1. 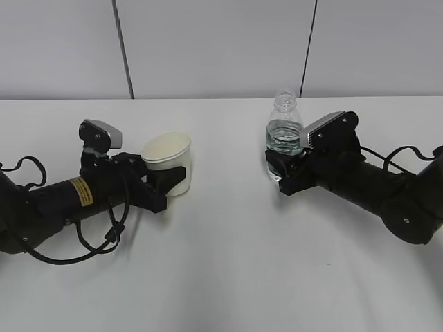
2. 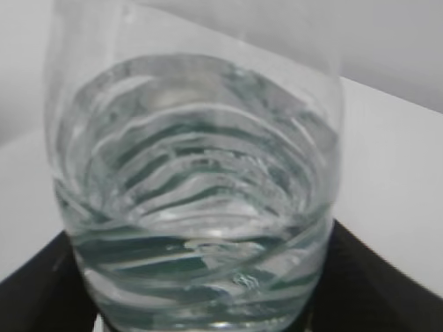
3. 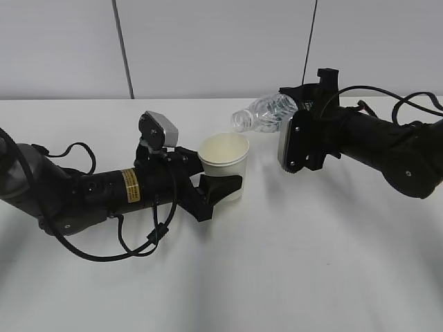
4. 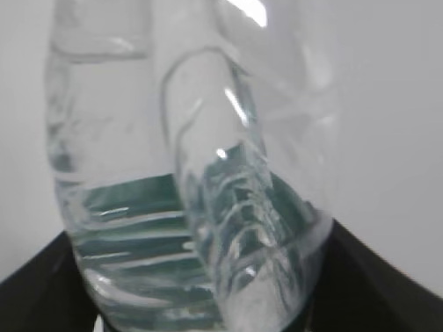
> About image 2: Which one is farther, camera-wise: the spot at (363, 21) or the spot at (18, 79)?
spot at (363, 21)
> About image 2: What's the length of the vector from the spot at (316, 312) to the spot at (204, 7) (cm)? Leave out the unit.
33.9
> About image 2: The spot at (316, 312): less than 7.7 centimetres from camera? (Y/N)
N
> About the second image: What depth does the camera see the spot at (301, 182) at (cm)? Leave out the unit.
24.4
